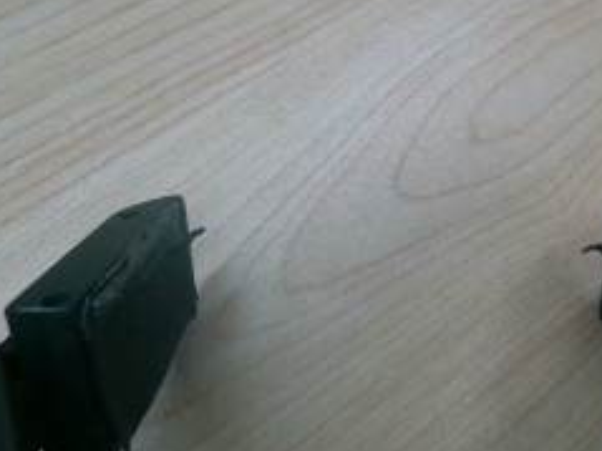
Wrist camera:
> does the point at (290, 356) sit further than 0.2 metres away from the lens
No.
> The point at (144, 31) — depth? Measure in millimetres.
Looks like 140 millimetres.
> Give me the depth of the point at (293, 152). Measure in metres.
Around 0.121 metres.
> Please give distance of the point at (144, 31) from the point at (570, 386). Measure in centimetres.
approx 12.5 centimetres
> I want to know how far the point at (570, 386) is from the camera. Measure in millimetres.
I'd say 96 millimetres.
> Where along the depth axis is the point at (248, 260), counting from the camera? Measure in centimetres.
It's about 11.1 centimetres away.
